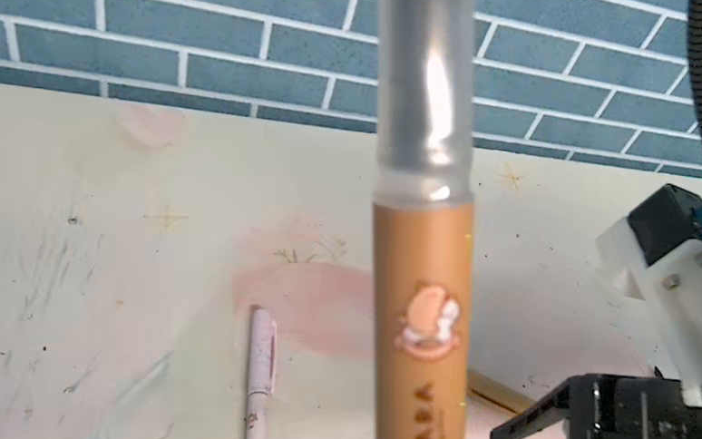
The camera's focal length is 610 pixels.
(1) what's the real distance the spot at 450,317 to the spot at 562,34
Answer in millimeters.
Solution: I'd say 532 mm.
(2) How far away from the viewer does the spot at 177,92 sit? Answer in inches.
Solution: I'd estimate 21.3 in.
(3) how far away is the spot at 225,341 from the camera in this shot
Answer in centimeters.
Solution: It's 41.8 cm away.
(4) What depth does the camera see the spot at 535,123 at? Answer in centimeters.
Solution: Looks like 61.4 cm.
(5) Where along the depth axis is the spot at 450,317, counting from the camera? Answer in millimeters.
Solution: Approximately 62 mm.
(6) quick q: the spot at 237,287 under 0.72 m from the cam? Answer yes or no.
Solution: yes
